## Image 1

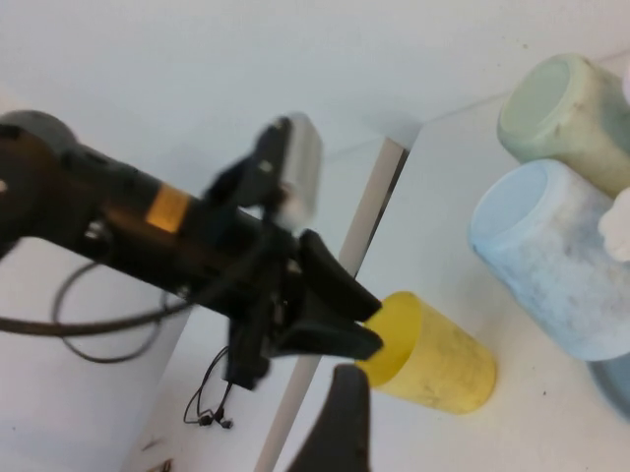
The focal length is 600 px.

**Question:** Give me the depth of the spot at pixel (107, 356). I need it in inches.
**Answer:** 58.3

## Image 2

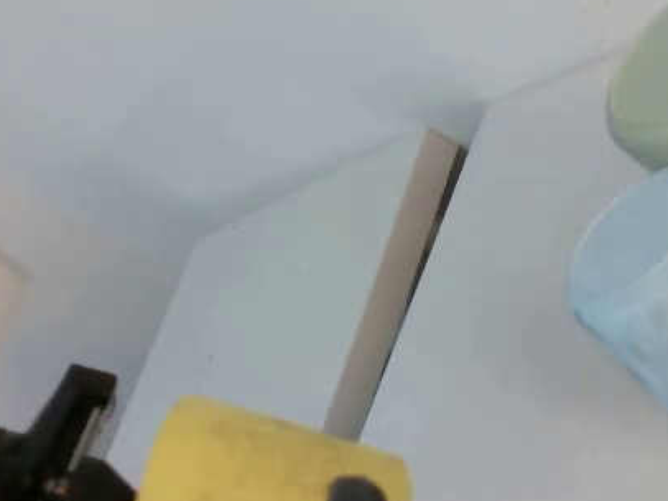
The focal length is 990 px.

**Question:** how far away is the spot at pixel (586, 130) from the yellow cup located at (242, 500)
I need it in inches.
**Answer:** 17.9

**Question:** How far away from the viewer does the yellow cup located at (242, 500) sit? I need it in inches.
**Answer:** 10.4

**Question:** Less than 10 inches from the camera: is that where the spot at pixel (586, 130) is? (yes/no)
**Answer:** no

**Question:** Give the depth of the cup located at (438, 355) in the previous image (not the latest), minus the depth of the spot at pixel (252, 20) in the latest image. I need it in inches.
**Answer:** -15.4

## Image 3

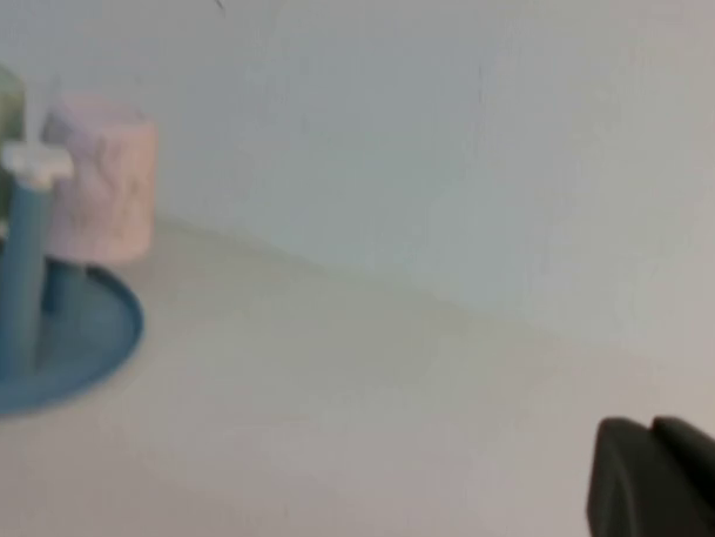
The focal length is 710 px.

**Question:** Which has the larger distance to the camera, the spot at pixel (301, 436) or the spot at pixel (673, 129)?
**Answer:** spot at pixel (673, 129)

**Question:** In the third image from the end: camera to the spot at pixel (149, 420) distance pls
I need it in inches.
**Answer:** 48.5

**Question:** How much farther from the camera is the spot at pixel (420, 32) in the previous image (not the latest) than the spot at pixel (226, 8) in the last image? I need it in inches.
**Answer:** 9.4

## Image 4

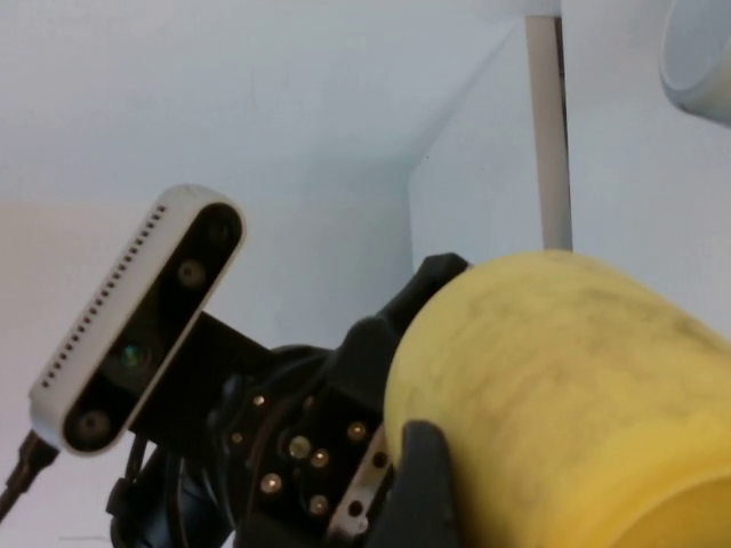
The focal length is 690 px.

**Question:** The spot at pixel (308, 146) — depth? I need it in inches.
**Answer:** 46.2

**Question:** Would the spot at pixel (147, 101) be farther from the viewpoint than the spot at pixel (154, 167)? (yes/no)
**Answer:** no

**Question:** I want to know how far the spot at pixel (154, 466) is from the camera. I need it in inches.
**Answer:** 13.1

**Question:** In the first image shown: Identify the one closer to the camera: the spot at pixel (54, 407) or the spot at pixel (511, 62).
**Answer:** spot at pixel (511, 62)

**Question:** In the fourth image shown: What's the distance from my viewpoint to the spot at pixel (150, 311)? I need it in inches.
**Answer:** 8.7

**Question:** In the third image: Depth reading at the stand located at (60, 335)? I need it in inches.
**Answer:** 16.8

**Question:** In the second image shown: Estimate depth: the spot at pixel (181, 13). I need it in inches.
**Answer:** 33.3

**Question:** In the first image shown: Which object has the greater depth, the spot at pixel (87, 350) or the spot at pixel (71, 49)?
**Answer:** spot at pixel (87, 350)

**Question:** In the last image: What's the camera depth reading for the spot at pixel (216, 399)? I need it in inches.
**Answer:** 9.3

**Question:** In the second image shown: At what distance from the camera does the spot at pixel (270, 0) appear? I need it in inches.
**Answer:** 30.7

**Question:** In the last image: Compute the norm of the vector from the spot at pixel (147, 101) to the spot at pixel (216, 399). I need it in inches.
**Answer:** 32.0

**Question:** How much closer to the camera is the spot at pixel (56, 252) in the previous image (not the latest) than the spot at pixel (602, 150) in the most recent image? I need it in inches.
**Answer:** 8.7

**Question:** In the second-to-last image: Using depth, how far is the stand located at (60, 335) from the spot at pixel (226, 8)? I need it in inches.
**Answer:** 9.9

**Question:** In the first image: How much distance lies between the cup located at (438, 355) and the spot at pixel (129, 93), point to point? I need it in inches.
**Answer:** 34.0

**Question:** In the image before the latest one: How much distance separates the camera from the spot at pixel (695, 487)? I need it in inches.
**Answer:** 3.6

